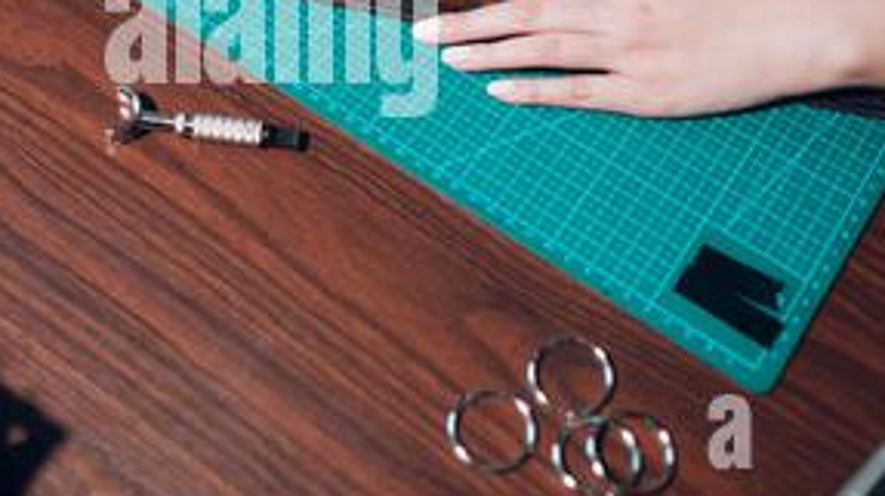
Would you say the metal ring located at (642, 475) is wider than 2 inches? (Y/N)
N.

